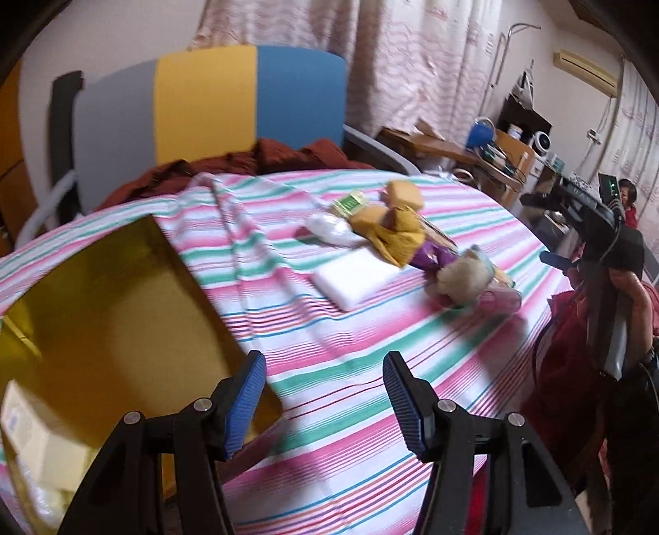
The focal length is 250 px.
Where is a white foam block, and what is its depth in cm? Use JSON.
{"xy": [349, 279], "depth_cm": 26.8}
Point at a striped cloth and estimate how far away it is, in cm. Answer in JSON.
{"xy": [342, 471], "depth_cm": 14.9}
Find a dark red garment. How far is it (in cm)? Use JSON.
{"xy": [268, 157], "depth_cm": 63.9}
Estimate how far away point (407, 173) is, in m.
0.683
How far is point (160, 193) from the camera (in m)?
0.512
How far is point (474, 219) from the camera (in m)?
0.497
